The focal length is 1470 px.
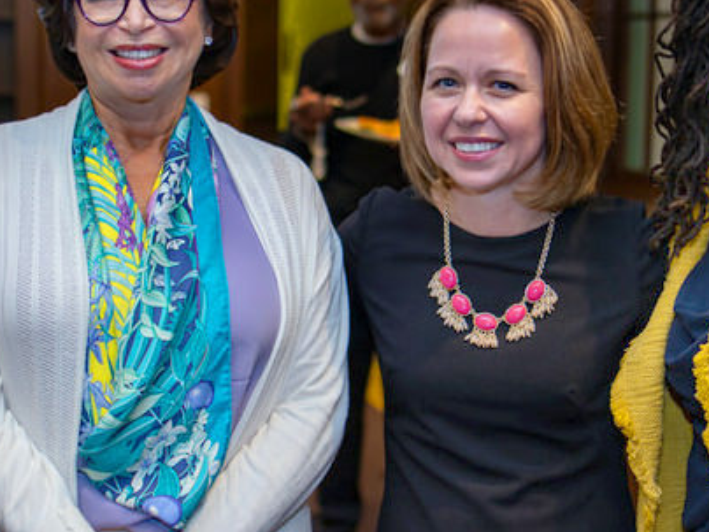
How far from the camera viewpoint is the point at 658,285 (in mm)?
1909

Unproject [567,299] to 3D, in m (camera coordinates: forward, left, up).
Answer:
(1.88, -0.27, -0.04)

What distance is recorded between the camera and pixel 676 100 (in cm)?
195

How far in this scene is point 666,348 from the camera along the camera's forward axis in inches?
70.7

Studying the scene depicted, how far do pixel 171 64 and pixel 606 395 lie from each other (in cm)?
69

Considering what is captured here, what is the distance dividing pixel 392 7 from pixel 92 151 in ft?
9.69

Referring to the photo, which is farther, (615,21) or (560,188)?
(615,21)

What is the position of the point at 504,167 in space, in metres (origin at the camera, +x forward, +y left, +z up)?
(1.87, -0.19, 0.12)

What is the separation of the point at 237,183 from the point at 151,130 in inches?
5.2

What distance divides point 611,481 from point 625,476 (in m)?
0.08

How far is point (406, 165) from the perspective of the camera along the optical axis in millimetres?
2014

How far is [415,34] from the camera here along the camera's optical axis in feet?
6.43

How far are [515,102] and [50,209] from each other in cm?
60

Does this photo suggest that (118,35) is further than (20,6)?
No

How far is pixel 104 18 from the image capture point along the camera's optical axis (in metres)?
1.80

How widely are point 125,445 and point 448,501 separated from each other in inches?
16.4

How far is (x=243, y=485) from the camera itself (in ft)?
5.86

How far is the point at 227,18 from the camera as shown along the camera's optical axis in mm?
1951

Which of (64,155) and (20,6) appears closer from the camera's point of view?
(64,155)

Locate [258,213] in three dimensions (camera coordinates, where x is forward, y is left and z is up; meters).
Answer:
(1.89, 0.12, 0.07)

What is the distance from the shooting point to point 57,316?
1739 millimetres
